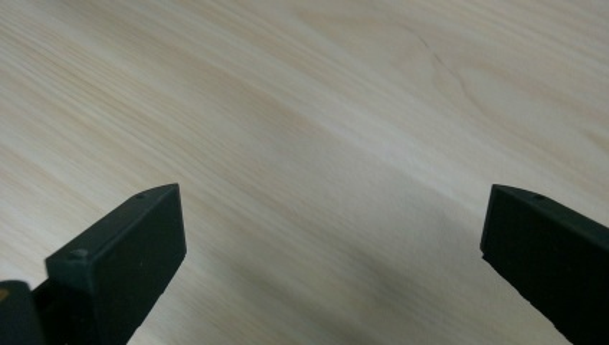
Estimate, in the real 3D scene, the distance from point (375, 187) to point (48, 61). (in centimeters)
The distance is about 22.0 centimeters.
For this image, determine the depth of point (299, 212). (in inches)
About 6.8 inches from the camera.
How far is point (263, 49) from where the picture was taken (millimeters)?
Roughly 206 millimeters.
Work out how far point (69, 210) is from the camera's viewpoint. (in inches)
6.8 inches or so.
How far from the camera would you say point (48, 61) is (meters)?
Close to 0.198 meters.
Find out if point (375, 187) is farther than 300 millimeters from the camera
No
